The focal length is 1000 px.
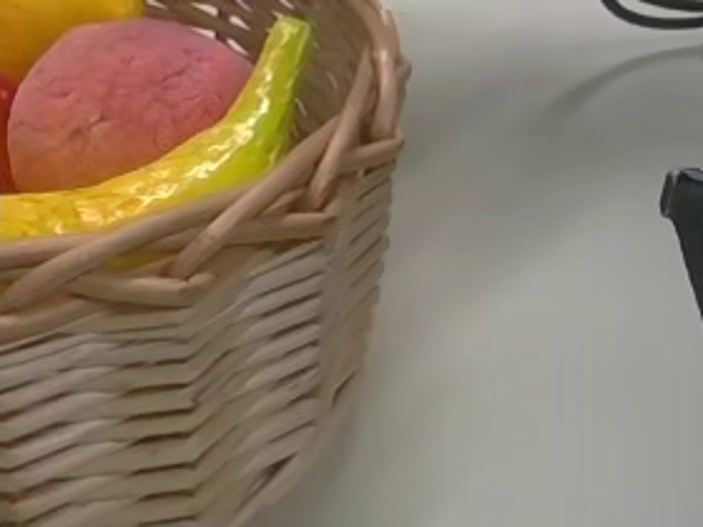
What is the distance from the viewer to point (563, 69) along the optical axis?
0.43 metres

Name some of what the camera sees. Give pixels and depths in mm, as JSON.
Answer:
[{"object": "red-and-yellow mango-like fruit", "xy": [1, 21], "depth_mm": 266}]

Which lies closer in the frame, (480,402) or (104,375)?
(104,375)

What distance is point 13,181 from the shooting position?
24.0cm

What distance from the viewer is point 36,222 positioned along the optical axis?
0.20 meters

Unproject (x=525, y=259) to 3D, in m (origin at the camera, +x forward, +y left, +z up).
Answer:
(0.340, -0.057, 0.002)

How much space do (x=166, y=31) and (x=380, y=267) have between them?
0.08 meters

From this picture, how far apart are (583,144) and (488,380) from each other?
0.436 ft

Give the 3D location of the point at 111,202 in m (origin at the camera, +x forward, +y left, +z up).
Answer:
(0.207, 0.051, 0.013)

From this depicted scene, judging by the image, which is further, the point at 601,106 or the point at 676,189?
the point at 601,106

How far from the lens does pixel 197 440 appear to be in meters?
0.20

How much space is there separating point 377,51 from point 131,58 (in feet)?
0.20

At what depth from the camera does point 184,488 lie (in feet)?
0.67

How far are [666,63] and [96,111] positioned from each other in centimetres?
29.5

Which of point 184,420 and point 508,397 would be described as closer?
point 184,420

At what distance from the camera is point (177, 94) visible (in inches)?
9.15

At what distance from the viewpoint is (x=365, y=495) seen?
26.4 centimetres

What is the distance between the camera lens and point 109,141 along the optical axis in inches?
8.98
